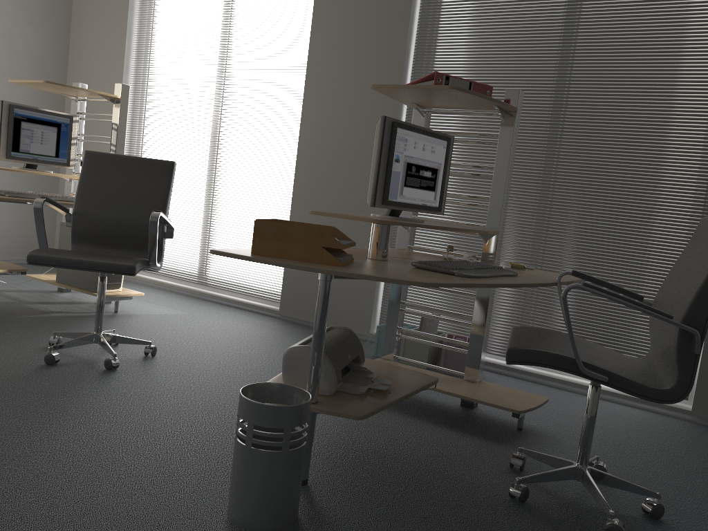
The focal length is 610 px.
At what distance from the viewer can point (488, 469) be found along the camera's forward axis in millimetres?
2333

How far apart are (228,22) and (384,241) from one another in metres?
3.42

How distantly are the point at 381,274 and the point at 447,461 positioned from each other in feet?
2.96

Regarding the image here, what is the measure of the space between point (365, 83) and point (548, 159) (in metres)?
1.38

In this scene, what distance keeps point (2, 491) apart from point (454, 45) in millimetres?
3490

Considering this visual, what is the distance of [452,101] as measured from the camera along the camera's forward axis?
282 centimetres

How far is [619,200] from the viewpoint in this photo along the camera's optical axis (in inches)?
139

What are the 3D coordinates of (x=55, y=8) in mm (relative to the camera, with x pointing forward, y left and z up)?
(5693, 2770, 2385)

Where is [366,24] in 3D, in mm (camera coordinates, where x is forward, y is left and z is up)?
(4249, -89, 1670)

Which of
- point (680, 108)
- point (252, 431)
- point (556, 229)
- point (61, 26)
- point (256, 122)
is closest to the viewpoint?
point (252, 431)

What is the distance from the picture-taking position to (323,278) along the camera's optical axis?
1945 millimetres

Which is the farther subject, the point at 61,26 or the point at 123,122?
the point at 61,26

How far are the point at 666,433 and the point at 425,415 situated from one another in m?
1.23

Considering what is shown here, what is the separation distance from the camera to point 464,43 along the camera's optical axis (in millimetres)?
3972

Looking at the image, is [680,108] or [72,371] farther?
[680,108]

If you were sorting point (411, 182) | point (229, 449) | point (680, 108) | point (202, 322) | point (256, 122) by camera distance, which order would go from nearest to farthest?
point (229, 449) < point (411, 182) < point (680, 108) < point (202, 322) < point (256, 122)

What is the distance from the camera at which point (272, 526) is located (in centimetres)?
172

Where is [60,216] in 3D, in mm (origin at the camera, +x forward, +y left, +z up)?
(6002, 2873, 484)

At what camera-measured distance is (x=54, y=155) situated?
13.7ft

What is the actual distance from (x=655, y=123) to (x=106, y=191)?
304cm

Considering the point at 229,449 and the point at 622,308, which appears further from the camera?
the point at 622,308

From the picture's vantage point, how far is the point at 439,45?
4061 mm

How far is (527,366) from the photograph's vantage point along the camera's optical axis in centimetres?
387
